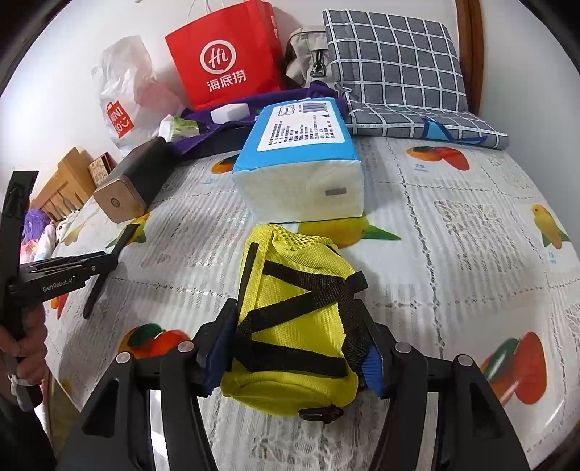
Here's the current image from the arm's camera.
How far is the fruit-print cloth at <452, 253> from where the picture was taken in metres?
0.132 meters
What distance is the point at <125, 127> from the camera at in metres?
0.374 meters
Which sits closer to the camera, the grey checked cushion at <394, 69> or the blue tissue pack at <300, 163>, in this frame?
The blue tissue pack
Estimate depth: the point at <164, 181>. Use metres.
0.284 meters
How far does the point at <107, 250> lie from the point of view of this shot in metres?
0.216 meters
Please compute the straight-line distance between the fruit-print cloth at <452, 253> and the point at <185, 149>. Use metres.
0.358 meters
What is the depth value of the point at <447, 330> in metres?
0.102 meters
